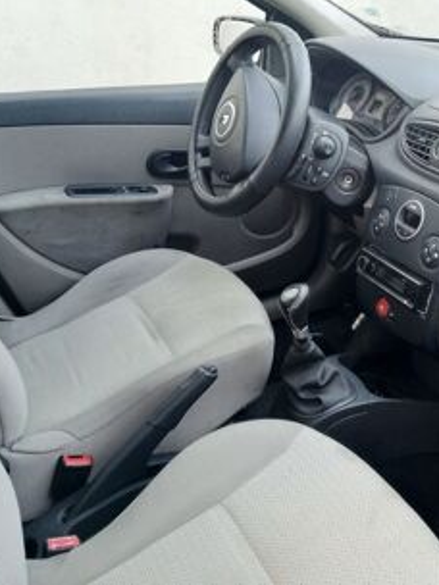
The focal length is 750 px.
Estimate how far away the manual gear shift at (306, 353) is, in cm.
121.1
